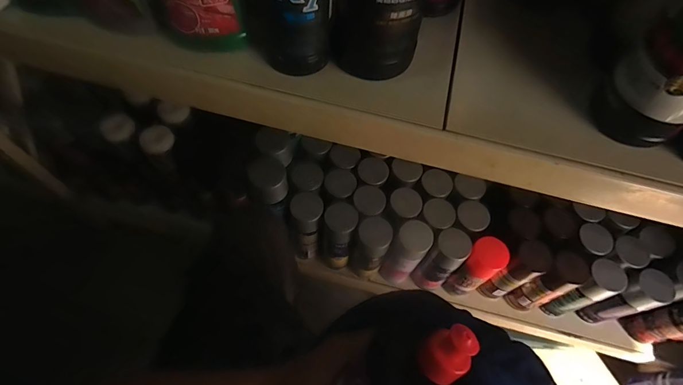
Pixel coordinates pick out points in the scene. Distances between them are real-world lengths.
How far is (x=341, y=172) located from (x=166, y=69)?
0.379 metres

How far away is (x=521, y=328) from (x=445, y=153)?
0.628 m

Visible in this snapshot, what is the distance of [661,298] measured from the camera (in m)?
0.647

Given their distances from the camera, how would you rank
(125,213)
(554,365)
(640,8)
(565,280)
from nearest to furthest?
1. (640,8)
2. (565,280)
3. (554,365)
4. (125,213)

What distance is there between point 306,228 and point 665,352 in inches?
32.47

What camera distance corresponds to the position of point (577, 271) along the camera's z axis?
26.38 inches

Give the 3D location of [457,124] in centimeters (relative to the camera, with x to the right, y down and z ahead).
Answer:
(11.2, -6.5, 35.8)

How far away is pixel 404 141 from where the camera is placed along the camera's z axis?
37.4cm

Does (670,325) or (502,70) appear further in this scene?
(670,325)

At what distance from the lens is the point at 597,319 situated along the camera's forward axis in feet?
2.547

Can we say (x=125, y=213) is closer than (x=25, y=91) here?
No

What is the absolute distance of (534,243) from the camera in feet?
2.199

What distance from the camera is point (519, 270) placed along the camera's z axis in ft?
2.298

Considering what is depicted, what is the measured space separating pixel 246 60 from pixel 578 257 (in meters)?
0.658

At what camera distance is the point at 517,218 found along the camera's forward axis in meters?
0.679

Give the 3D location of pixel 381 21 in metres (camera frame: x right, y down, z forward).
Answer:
(0.035, -0.148, 0.324)

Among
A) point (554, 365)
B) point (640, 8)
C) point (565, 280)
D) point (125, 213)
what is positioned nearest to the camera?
point (640, 8)

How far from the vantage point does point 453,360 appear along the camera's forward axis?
0.761ft

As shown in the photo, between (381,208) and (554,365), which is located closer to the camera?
(381,208)

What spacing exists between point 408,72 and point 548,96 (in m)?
0.151

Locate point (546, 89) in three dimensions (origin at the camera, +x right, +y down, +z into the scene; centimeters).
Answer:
(21.8, -10.9, 39.7)

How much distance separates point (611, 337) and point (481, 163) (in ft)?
2.230

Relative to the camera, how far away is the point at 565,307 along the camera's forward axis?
76.2 centimetres
